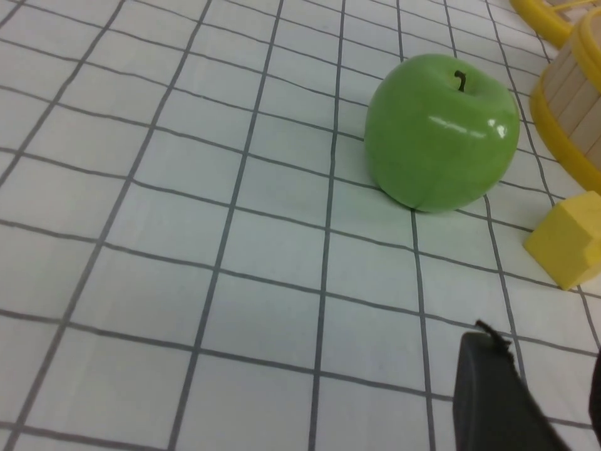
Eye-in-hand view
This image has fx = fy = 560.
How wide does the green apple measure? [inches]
roughly 3.0 inches

